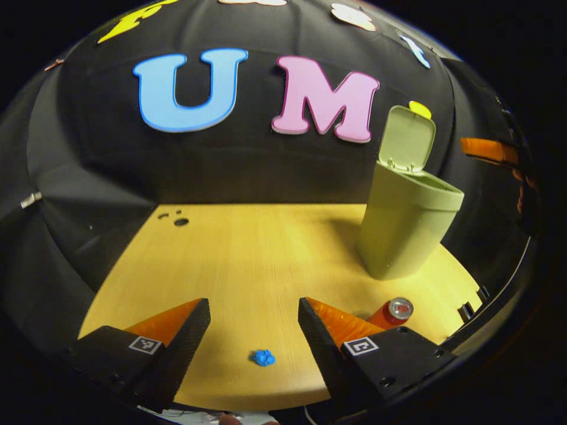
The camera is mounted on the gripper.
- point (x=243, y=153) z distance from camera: 21 inches
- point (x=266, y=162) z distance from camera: 23 inches
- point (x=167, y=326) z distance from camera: 3 inches
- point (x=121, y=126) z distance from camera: 13 inches
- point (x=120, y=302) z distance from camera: 10 inches
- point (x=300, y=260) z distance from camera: 19 inches
